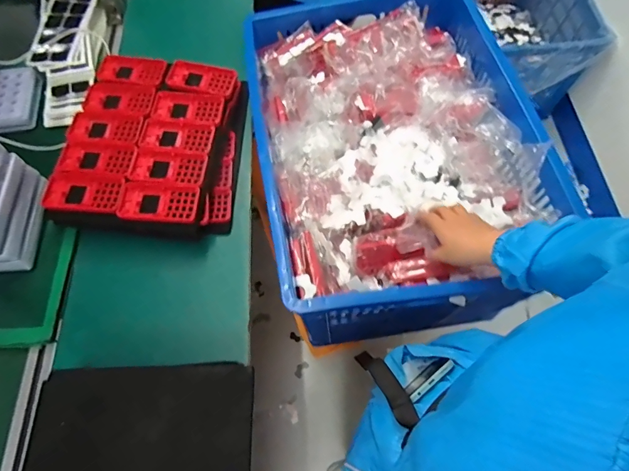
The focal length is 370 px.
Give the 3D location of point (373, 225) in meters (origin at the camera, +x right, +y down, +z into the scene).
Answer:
(0.109, -0.019, 0.683)

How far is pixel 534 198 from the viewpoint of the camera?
672mm

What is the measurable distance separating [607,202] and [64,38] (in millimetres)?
1741

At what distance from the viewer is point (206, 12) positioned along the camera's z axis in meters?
0.898

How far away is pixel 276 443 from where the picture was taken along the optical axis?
1.102 metres

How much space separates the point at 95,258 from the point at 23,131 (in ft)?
0.981

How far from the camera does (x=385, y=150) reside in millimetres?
715

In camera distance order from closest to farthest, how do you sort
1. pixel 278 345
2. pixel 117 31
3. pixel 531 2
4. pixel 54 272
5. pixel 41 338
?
pixel 41 338
pixel 54 272
pixel 117 31
pixel 278 345
pixel 531 2

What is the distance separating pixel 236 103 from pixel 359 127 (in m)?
0.247

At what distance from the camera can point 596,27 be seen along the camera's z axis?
1.377 m

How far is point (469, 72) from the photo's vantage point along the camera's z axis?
30.58 inches

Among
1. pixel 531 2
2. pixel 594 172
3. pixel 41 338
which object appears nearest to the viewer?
pixel 41 338

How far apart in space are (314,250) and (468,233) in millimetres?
252

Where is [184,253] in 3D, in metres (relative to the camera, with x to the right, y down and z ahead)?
(-0.224, 0.032, 0.636)

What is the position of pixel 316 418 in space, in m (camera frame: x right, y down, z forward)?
(0.006, 0.596, 1.205)

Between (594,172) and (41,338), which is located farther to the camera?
(594,172)

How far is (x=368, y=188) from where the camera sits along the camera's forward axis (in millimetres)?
700

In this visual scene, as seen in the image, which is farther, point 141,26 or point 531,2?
point 531,2

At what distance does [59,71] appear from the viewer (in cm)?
70.8

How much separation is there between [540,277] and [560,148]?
142.2cm

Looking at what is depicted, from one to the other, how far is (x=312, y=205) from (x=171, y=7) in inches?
24.61

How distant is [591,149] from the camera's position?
142.1 cm

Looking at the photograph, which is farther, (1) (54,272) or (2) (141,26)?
(2) (141,26)
